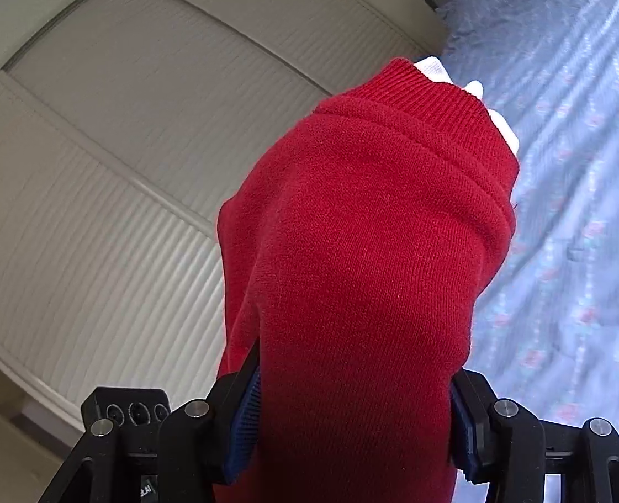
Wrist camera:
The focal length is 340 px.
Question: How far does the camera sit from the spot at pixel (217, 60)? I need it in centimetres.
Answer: 139.4

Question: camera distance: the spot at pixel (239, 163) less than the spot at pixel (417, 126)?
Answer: No

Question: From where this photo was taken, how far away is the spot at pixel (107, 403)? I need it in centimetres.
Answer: 23.8

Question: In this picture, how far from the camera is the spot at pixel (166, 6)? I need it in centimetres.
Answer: 131.0

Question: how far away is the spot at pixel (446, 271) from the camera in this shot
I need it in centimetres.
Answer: 8.4

